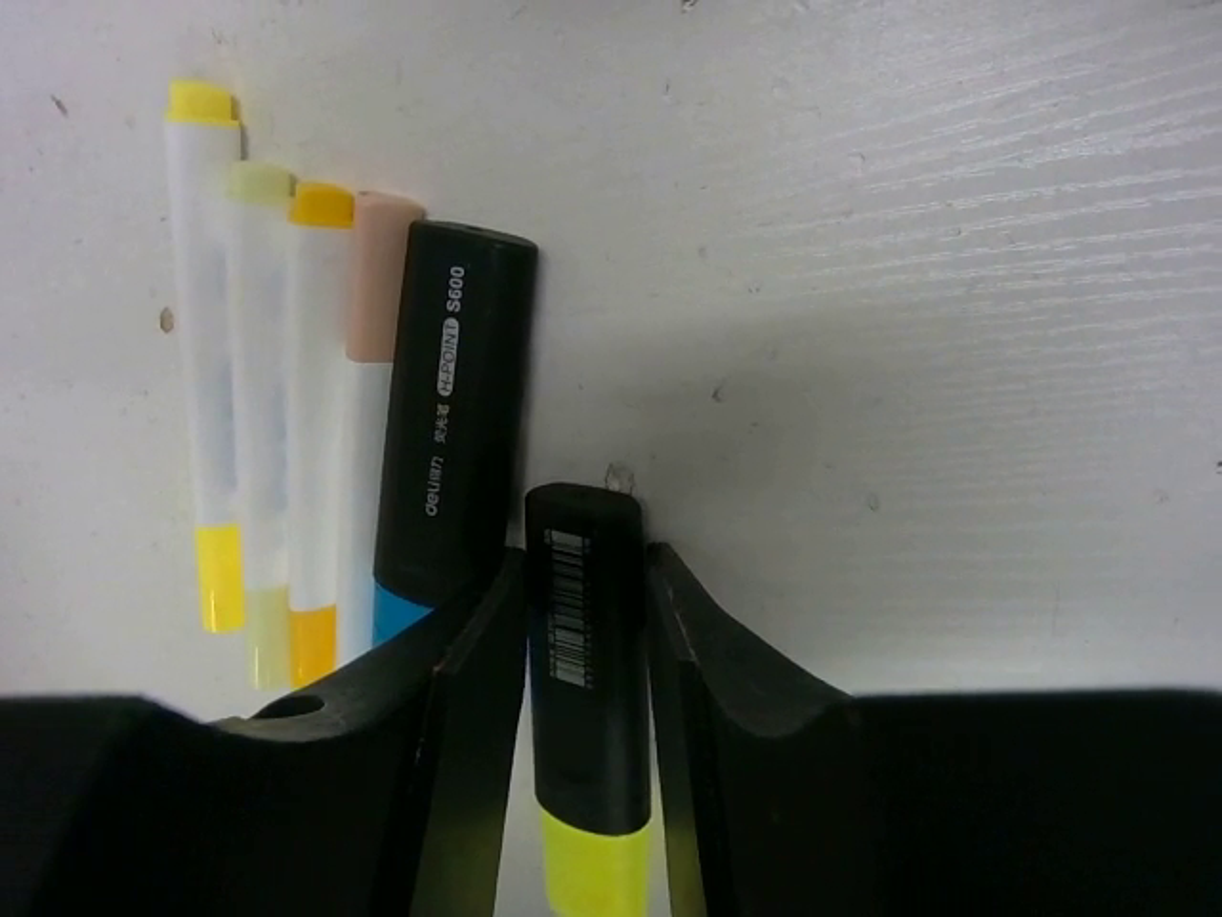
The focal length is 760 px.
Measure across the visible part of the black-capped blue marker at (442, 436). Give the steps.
True size ~ 2.6 cm
Opposite edges: (387, 430), (516, 445)
Size in pixels = sqrt((516 - 387)**2 + (445 - 430)**2) = 130 px
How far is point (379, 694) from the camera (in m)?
0.08
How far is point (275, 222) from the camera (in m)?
0.15
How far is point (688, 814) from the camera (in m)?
0.07
